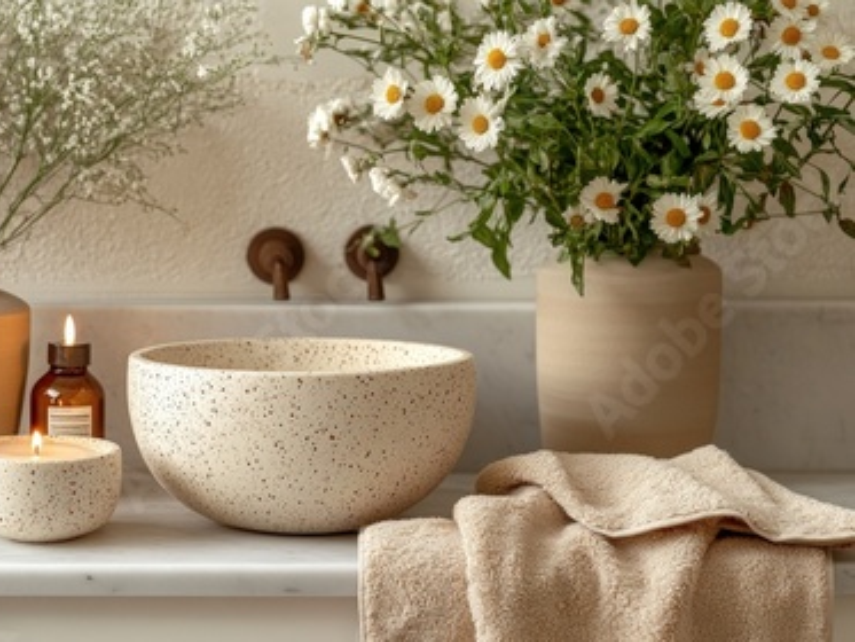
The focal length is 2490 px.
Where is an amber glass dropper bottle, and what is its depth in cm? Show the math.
Location: (67, 390)
Edges: (67, 434), (69, 315)
Span in pixels = sqrt((69 - 67)**2 + (434 - 315)**2) = 119 px
Actual span ~ 8.6 cm
Distance = focal length * actual span / span in pixels = 2490 * 8.6 / 119 = 179.9 cm
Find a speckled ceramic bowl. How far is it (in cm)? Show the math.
Location: (299, 429)
Edges: (134, 425), (468, 425)
Span in pixels = 468 - 134 = 334 px
Actual span ~ 21.7 cm
Distance = focal length * actual span / span in pixels = 2490 * 21.7 / 334 = 161.8 cm
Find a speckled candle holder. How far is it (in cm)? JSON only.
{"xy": [42, 487], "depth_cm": 160.3}
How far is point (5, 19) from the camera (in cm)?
181.7
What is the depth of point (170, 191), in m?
1.897
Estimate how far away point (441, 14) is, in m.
1.757
